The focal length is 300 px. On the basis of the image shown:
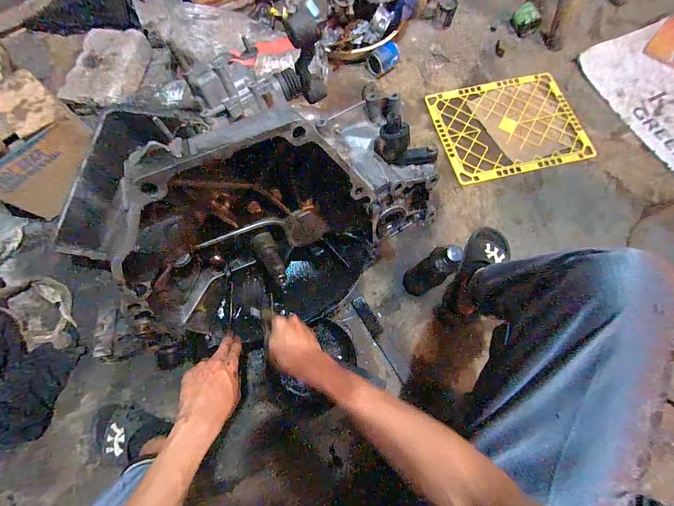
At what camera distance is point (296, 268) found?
1.940 ft

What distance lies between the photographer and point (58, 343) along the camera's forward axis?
702 millimetres

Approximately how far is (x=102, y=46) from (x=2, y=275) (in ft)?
2.308

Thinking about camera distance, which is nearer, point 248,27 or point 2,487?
point 2,487

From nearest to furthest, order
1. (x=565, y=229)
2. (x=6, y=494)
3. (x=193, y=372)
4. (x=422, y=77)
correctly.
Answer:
(x=193, y=372) < (x=6, y=494) < (x=565, y=229) < (x=422, y=77)

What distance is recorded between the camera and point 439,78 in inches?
37.13

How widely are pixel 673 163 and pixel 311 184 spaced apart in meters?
1.103

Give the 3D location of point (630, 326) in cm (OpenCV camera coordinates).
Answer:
(28.6, 7.2, 29.0)

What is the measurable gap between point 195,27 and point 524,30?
102.6cm

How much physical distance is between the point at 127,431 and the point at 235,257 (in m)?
0.442

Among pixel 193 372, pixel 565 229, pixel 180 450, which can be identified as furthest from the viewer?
pixel 565 229

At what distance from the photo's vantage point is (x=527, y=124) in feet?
2.891

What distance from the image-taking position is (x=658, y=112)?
0.918 m

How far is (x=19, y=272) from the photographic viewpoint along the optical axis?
76.2 cm

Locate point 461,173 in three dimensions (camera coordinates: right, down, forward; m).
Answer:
(0.356, -0.227, 0.847)

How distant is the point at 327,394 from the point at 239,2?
1.142 m

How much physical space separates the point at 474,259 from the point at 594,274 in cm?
44.1

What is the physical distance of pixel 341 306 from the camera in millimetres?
747

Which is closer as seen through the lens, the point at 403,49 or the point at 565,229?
the point at 565,229

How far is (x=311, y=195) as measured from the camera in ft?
1.495

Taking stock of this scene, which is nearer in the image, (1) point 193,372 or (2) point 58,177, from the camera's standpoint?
(1) point 193,372

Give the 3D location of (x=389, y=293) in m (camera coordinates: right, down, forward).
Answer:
(0.132, 0.101, 0.749)

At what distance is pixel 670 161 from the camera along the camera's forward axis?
2.836ft
